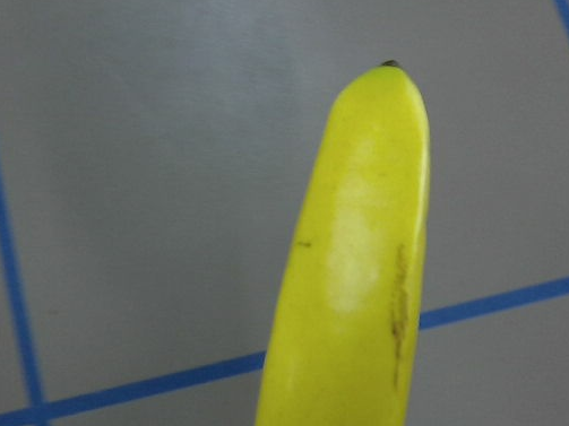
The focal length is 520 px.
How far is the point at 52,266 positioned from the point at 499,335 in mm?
284

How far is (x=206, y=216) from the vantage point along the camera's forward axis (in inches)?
13.20

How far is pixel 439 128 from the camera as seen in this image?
0.35 meters

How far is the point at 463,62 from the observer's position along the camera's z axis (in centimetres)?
35.7

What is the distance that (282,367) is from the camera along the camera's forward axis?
0.427 feet

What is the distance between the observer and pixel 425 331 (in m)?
0.33

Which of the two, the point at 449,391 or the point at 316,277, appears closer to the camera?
the point at 316,277

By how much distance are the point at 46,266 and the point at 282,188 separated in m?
0.16

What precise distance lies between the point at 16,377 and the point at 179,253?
126 millimetres

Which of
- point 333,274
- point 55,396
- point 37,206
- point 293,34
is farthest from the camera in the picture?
point 293,34

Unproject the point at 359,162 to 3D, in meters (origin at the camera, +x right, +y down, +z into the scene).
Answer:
(0.021, -0.014, 0.145)

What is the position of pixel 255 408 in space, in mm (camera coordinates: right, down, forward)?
(-18, 119, 315)

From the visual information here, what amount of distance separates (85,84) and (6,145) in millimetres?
66

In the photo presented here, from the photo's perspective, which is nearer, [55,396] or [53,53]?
[55,396]

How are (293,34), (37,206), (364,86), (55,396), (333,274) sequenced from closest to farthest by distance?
(333,274) → (364,86) → (55,396) → (37,206) → (293,34)

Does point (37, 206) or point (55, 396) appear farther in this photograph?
point (37, 206)

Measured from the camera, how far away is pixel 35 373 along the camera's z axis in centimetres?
31.6

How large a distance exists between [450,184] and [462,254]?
0.05 meters

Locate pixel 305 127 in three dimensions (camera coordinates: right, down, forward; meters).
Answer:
(0.014, -0.057, 0.347)

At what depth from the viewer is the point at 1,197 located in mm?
335

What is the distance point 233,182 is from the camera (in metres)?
0.34

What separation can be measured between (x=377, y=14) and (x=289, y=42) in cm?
6.4

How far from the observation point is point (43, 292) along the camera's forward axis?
1.066 ft
